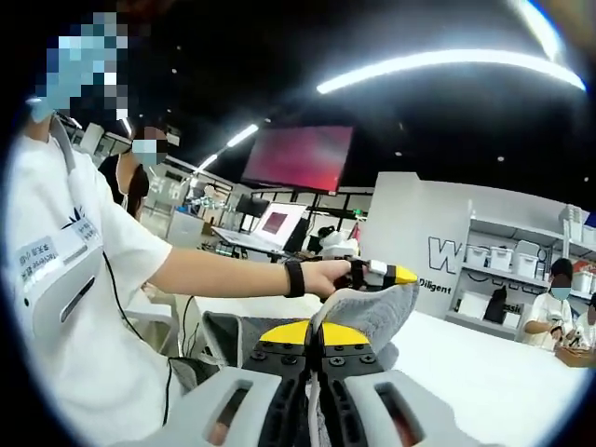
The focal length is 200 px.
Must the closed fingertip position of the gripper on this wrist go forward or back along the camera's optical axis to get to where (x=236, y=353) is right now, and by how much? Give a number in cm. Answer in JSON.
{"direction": "forward", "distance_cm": 11.1}

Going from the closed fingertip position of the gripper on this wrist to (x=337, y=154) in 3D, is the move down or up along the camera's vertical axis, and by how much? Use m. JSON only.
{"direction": "up", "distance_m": 0.406}

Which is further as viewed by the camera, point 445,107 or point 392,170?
point 392,170

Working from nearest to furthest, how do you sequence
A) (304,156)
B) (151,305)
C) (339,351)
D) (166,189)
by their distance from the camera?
(339,351)
(151,305)
(304,156)
(166,189)

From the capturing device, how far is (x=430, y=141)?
2082 millimetres

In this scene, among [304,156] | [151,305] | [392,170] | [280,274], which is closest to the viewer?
[280,274]

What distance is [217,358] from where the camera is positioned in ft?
0.70

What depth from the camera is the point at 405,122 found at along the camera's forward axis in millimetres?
2001

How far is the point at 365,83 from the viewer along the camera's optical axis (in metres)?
1.67

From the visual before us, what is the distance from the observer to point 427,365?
12.62 inches

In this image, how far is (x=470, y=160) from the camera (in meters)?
1.94

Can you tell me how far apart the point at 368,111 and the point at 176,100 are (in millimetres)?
3434

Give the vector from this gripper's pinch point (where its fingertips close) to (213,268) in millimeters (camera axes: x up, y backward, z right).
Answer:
(0, -149, -159)

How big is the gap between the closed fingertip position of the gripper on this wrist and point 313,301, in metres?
0.60

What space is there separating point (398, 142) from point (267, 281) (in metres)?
2.87

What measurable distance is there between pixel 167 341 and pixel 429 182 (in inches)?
137.37

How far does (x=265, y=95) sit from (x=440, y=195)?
9.960ft

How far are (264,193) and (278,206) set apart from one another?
4.79 meters

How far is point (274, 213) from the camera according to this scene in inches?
41.36

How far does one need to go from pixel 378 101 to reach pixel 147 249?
8.296ft

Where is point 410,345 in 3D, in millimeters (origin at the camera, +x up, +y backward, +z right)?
(-329, -452, 296)

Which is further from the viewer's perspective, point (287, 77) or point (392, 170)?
point (392, 170)

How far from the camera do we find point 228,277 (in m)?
0.28

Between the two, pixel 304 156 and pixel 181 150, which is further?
pixel 181 150

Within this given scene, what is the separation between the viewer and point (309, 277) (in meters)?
0.32

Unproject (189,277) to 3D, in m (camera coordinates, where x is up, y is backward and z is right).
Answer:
(-0.069, -0.259, -0.185)

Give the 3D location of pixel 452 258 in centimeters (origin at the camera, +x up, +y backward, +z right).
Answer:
(-36.1, -222.1, 201.5)
